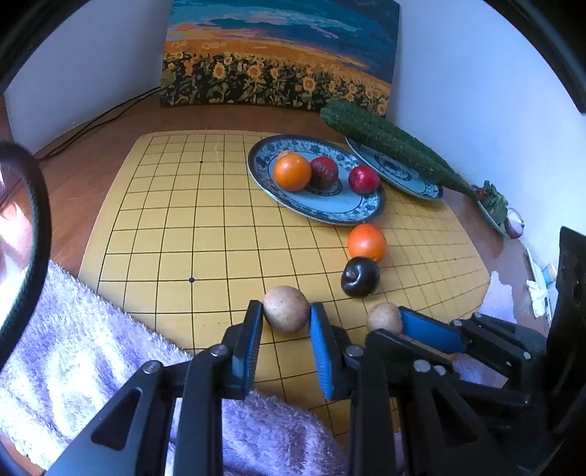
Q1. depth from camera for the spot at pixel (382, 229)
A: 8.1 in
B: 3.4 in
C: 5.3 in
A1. A

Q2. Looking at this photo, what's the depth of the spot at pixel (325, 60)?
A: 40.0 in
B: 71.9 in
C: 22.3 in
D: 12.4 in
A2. D

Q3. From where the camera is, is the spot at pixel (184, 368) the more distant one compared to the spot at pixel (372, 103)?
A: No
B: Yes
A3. A

